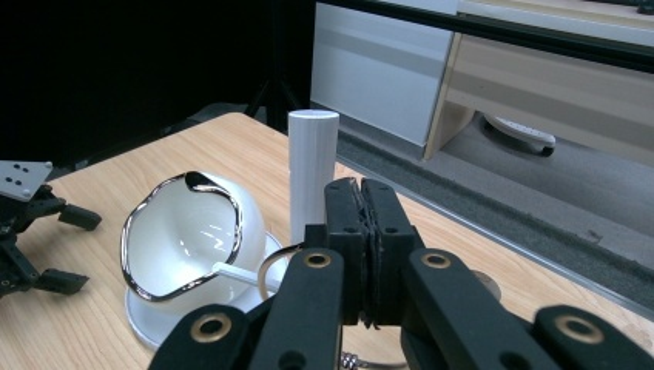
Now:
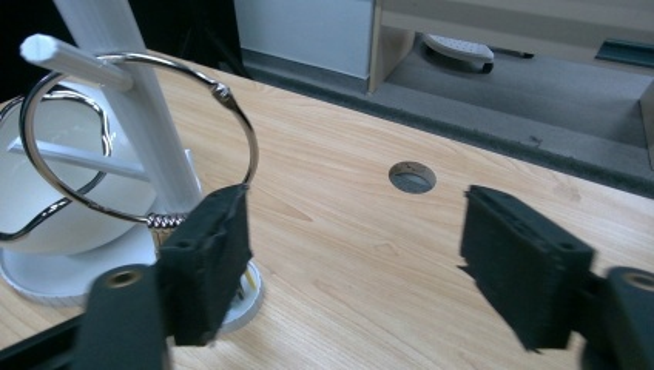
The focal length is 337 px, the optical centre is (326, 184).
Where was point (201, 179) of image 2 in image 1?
hidden
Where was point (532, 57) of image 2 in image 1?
[597, 146]
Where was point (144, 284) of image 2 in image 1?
on the gripper
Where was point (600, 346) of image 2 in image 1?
on the gripper
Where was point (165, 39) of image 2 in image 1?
[243, 88]
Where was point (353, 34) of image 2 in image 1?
[417, 105]
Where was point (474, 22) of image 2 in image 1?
[539, 111]
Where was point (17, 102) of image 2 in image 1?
[168, 183]
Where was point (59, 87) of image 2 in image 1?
[209, 181]
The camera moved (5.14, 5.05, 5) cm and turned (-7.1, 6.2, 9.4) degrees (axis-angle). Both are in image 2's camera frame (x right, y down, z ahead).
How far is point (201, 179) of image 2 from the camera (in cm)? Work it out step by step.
In image 1: hidden, so can't triangulate
Depth by eye ≈ 35.7 cm
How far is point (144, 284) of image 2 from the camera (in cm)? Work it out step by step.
In image 1: it moves with the camera, so can't triangulate
Depth by eye ≈ 5.9 cm
